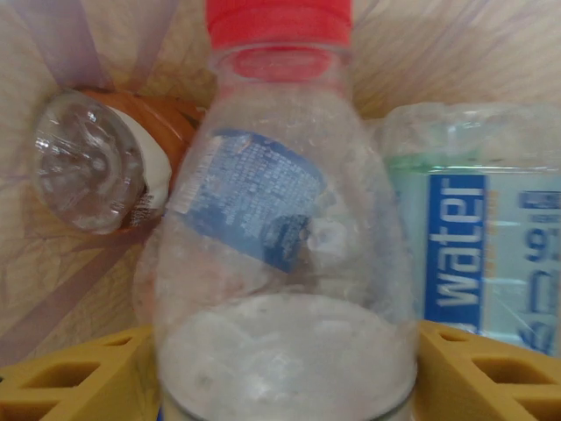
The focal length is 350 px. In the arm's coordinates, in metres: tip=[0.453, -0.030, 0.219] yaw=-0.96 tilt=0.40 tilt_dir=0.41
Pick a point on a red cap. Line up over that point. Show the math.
Red cap: pixel (280, 23)
Going straight down, the gripper lands at: (283, 339)
Error right in the image ~ -0.001 m
Error up in the image ~ 0.077 m
Image right, in the arm's axes = (cos(yaw), sin(yaw)) = (cos(-0.96), sin(-0.96)) = (0.574, -0.819)
Image up, in the arm's axes = (-sin(yaw), cos(yaw)) = (0.819, 0.574)
Move = error right * image right + error up * image up = -0.001 * (0.574, -0.819) + 0.077 * (0.819, 0.574) = (0.062, 0.045) m
New position = tip + move = (0.453, -0.030) + (0.062, 0.045) = (0.515, 0.015) m
Length of the move = sqrt(0.062**2 + 0.045**2) = 0.077 m
Lined up before moving (within 0.02 m)? 0.077 >= 0.02, so no
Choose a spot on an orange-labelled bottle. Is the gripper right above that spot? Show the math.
Orange-labelled bottle: pixel (96, 167)
Going straight down, the gripper lands at: (283, 339)
Error right in the image ~ -0.069 m
Error up in the image ~ 0.052 m
Image right, in the arm's axes = (cos(yaw), sin(yaw)) = (cos(-0.96), sin(-0.96)) = (0.574, -0.819)
Image up, in the arm's axes = (-sin(yaw), cos(yaw)) = (0.819, 0.574)
Move = error right * image right + error up * image up = -0.069 * (0.574, -0.819) + 0.052 * (0.819, 0.574) = (0.003, 0.086) m
New position = tip + move = (0.453, -0.030) + (0.003, 0.086) = (0.456, 0.056) m
Length of the move = sqrt(0.003**2 + 0.086**2) = 0.086 m
Lined up (within 0.02 m)? 0.086 >= 0.02, so no
